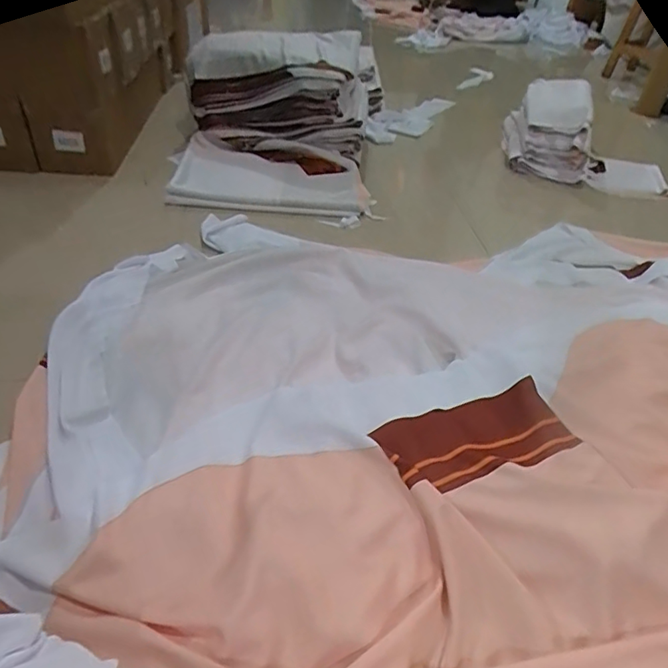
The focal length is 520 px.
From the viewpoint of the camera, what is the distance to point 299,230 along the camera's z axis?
1.111 metres

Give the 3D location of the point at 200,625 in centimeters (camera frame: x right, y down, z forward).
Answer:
(-11.1, 24.2, 43.4)

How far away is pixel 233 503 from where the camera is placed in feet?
1.677

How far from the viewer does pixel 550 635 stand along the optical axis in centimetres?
47.5

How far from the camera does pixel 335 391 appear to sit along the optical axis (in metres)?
0.624

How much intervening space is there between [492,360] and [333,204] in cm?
58.9

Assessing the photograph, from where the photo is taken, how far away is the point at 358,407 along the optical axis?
609 millimetres

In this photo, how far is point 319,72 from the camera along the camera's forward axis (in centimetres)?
109.3

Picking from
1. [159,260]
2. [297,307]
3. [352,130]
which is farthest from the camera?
[352,130]

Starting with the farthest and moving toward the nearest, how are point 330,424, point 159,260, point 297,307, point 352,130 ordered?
point 352,130, point 159,260, point 297,307, point 330,424

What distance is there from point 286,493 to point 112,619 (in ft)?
0.591

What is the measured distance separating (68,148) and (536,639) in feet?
4.301

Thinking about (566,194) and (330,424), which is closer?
(330,424)

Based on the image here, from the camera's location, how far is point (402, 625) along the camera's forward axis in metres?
0.458

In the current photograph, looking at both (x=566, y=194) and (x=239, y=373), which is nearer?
(x=239, y=373)

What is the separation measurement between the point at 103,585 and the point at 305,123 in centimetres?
104.5

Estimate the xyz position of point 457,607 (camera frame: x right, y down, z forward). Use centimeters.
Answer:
(11.4, 25.3, 48.4)

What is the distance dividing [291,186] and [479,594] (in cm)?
85.7

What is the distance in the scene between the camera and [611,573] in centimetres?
49.3

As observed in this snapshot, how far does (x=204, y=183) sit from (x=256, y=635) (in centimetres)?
85.5

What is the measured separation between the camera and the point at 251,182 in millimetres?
1092

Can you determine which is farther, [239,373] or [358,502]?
[239,373]

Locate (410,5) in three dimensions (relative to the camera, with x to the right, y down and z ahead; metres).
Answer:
(0.347, -1.487, 2.363)
